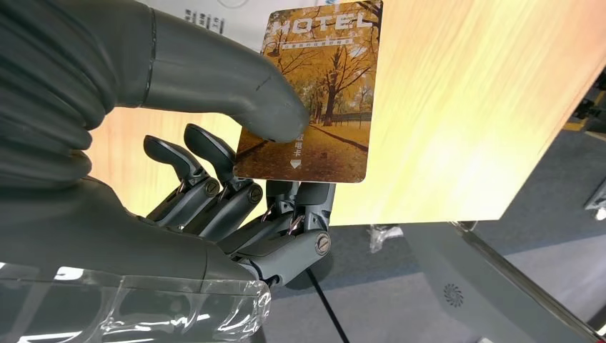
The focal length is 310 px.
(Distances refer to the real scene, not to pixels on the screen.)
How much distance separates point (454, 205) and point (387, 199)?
0.120 m

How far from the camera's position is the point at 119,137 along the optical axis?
203 millimetres

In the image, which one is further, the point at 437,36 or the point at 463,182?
the point at 463,182

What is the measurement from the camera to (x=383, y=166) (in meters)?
0.318

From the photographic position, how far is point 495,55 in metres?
0.294

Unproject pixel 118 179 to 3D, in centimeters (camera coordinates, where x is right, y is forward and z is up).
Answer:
(-13.1, 21.9, -0.2)

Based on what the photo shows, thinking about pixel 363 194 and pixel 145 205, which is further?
pixel 363 194

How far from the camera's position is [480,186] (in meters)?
0.401

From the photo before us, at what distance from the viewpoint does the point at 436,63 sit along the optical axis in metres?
0.276

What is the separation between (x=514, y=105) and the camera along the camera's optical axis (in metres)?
0.341

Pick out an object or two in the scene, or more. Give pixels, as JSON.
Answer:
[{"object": "card", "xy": [314, 93]}]

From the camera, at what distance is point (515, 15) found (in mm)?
280

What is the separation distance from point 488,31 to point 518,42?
45 millimetres

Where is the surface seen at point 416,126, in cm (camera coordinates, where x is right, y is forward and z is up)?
(11.3, 30.5, 4.9)

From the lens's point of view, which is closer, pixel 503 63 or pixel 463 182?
pixel 503 63

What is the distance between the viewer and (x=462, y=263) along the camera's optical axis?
4.149ft

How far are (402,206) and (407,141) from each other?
8.8 centimetres

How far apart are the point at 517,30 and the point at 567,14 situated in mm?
63
